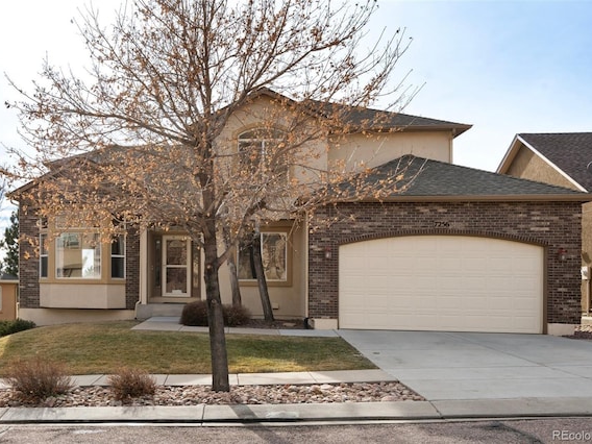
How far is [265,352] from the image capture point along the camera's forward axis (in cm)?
1055

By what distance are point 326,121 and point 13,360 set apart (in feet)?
24.1

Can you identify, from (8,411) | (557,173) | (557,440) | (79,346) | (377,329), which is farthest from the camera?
(557,173)

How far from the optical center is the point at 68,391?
7.54 m

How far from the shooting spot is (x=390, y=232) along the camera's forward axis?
45.6 feet

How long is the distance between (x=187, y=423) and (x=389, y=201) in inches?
350

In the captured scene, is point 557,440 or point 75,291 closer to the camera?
point 557,440

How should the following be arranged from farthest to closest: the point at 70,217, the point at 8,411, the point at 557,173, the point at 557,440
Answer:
the point at 557,173, the point at 70,217, the point at 8,411, the point at 557,440

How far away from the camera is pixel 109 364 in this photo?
9.37 m

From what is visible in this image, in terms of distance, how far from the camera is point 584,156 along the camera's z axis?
21035 mm

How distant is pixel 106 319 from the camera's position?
53.7 ft

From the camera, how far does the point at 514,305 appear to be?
13.8 meters

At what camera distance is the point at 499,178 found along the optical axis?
1499 cm

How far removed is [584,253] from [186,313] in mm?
14582

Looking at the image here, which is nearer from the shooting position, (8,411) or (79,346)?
(8,411)

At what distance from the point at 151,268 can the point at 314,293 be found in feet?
19.0

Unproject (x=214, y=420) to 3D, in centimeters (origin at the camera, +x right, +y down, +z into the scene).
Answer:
(-101, 245, 648)

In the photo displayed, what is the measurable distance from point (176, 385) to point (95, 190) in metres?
3.27

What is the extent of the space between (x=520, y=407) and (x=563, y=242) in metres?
8.26

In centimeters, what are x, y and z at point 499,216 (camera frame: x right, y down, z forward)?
(532, -15, 1385)

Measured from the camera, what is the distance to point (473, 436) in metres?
5.84

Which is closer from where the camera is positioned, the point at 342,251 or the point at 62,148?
the point at 62,148

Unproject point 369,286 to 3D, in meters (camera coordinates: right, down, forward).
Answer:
(1.94, 1.69, 13.94)
